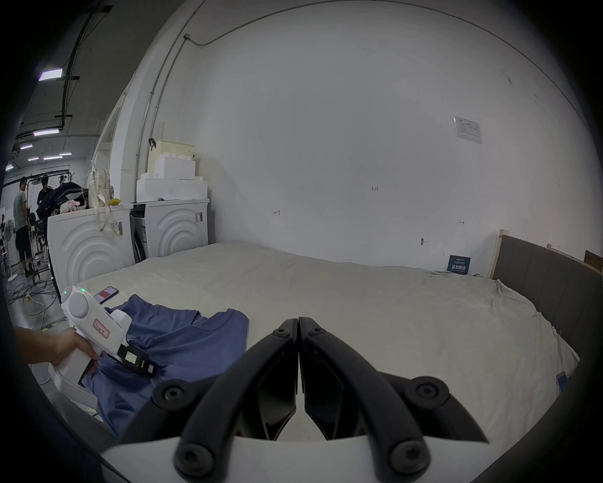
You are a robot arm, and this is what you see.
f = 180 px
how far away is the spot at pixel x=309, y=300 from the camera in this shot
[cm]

61.0 cm.

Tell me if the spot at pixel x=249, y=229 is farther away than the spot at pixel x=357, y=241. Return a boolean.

True

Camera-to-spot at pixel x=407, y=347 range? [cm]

36.3 cm.

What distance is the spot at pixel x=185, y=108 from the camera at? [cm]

142.2 cm.

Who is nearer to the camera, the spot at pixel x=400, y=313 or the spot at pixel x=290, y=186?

The spot at pixel x=400, y=313.

